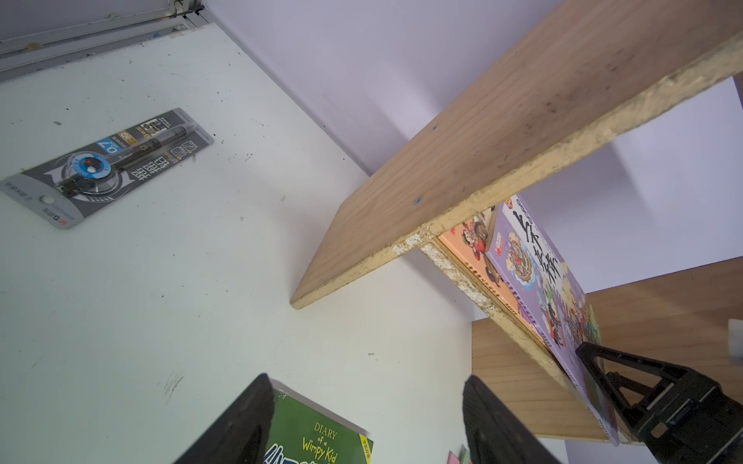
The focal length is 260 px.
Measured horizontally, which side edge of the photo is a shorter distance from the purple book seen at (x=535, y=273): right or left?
Right
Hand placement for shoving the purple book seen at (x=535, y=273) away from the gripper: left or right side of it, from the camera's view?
Left
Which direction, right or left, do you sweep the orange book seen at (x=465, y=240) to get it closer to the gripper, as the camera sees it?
Left
